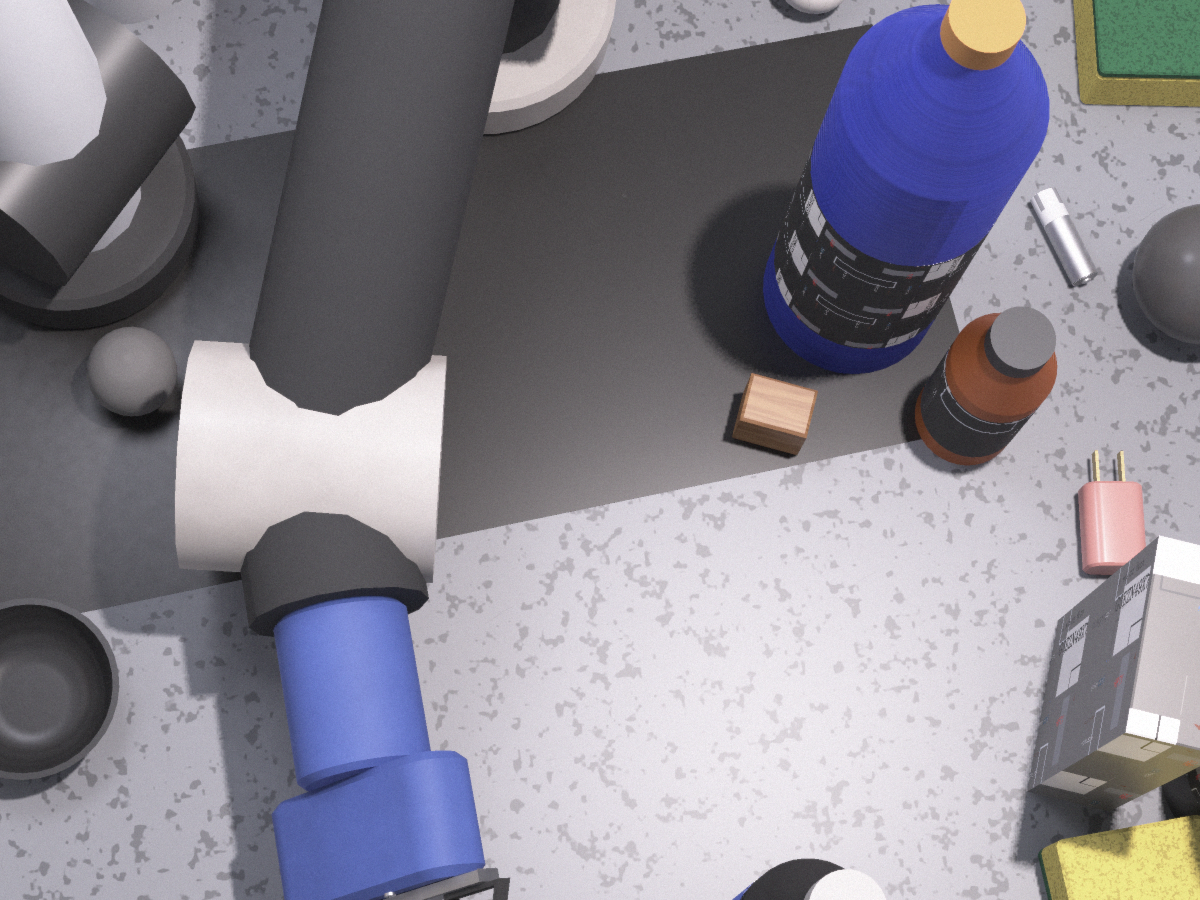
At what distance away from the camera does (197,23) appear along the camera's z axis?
125.7cm

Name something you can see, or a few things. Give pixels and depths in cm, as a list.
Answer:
- charger (1110, 521): 119.6 cm
- battery (1064, 236): 124.5 cm

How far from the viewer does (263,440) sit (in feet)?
3.46

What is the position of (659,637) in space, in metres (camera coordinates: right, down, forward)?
(0.029, 0.090, 1.187)

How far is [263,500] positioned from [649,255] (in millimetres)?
277

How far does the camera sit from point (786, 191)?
1.25 meters

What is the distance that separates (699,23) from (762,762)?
38.5 cm

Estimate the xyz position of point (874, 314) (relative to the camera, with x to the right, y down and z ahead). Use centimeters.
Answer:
(12.7, -6.3, 114.4)

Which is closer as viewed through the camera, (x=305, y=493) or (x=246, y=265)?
(x=305, y=493)

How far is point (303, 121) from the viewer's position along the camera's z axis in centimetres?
105.0

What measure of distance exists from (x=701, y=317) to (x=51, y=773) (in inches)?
15.15

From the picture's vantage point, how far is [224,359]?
1.07m

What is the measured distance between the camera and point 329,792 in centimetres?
105.3

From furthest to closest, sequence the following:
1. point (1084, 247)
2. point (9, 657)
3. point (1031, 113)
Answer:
1. point (1084, 247)
2. point (9, 657)
3. point (1031, 113)

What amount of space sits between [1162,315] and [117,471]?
51.4cm

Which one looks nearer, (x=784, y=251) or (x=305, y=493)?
(x=305, y=493)

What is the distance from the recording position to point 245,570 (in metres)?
1.08

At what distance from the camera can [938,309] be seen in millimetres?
1176
